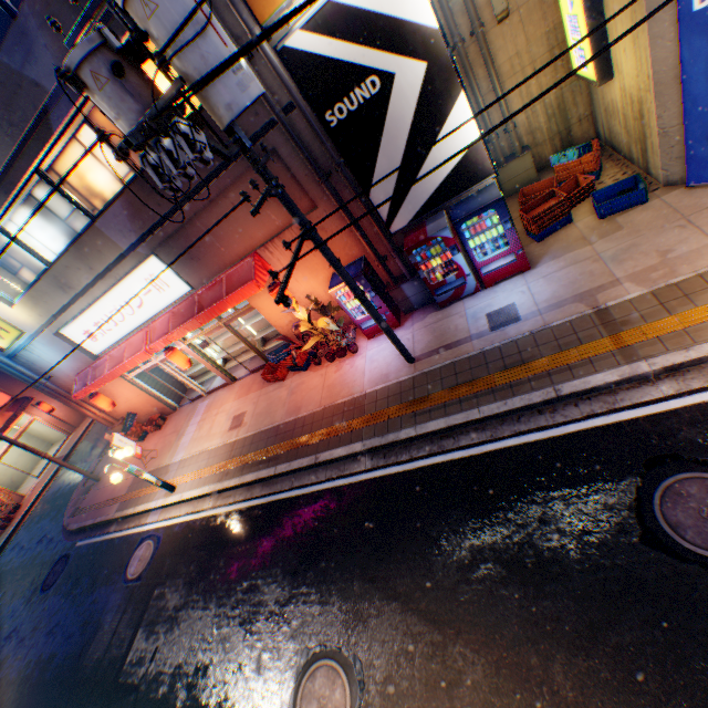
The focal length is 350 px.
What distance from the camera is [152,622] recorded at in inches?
345

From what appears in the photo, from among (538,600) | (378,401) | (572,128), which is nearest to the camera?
(538,600)

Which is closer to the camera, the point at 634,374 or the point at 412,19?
the point at 634,374

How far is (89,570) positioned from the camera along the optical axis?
1207 centimetres

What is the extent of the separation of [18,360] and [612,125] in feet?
70.9

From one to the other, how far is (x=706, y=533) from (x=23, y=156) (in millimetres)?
14742

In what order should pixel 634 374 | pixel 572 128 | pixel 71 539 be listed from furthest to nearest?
pixel 71 539, pixel 572 128, pixel 634 374

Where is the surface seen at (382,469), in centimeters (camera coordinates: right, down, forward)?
(61, 251, 767)

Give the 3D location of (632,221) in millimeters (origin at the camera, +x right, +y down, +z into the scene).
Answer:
(6085, -2891, 7742)

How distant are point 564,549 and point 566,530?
260mm

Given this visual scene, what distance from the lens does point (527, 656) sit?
178 inches

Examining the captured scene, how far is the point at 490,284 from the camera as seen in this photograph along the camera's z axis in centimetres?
898

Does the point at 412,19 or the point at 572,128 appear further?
the point at 572,128

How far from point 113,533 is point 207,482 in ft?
16.8

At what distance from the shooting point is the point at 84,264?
420 inches

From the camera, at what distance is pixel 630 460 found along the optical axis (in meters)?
5.20

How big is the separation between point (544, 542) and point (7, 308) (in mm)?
16941

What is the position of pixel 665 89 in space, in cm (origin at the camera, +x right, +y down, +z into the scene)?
(579, -492, 658)

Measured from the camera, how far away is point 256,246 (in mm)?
10070

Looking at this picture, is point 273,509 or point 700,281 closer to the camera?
point 700,281

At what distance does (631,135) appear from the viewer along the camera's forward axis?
27.0 ft

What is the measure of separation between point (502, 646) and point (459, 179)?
8457 millimetres

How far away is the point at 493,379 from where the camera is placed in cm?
721
